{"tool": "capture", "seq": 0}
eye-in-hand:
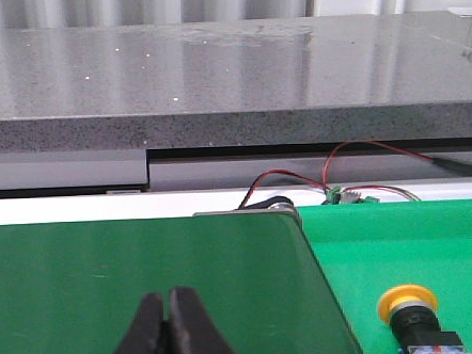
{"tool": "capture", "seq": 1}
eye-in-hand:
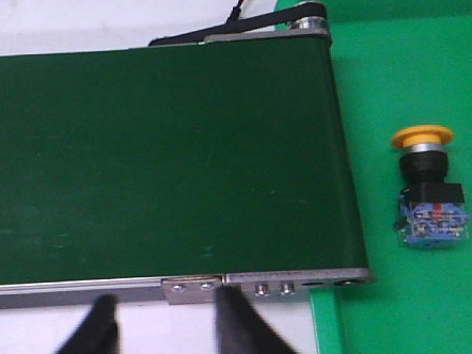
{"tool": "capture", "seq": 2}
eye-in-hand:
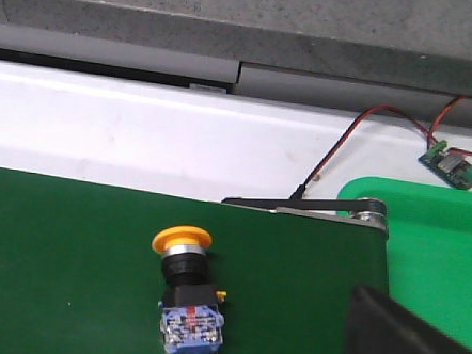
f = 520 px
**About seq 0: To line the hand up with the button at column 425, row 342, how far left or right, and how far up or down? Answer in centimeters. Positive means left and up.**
-15.4, -12.8

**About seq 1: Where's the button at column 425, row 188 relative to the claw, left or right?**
right

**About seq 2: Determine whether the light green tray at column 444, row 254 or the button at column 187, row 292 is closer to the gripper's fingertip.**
button

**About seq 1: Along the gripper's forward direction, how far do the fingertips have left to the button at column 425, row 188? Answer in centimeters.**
21.1

